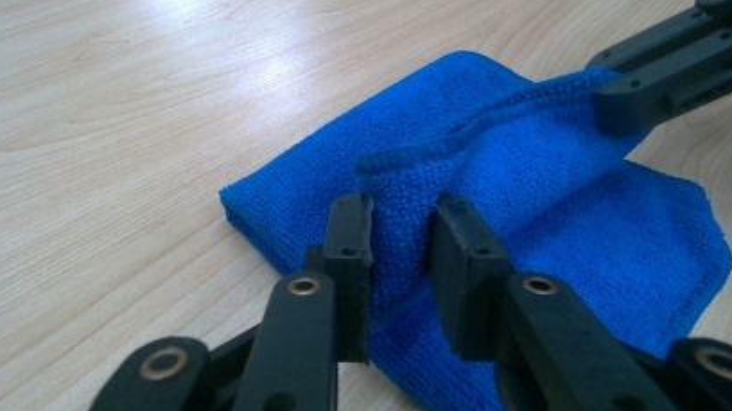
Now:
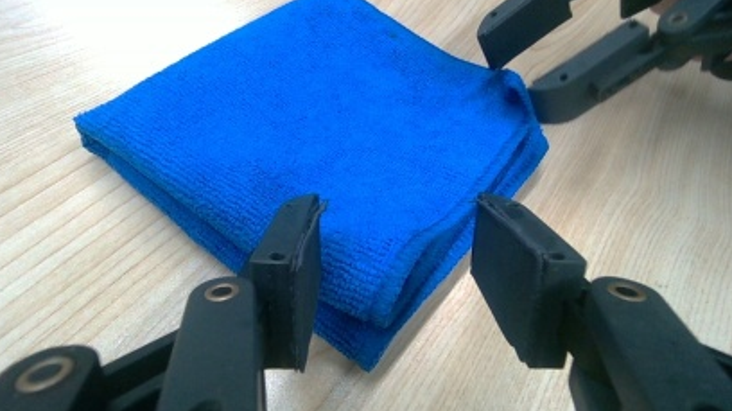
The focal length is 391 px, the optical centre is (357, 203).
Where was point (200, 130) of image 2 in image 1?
hidden
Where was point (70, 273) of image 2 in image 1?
hidden
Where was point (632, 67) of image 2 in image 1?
moved
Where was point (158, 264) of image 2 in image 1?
hidden
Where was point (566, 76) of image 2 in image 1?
moved
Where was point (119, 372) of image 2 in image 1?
on the gripper
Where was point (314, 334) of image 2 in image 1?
out of view
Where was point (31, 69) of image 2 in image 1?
[180, 123]
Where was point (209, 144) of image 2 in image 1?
hidden
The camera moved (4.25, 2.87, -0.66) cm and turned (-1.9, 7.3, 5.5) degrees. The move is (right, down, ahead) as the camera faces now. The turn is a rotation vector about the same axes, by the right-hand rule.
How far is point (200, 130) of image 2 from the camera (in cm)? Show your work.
Same point in image 1: hidden, so can't triangulate
Depth by eye ≈ 14.9 cm
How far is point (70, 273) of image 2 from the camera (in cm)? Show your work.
Same point in image 1: hidden, so can't triangulate
Depth by eye ≈ 13.3 cm
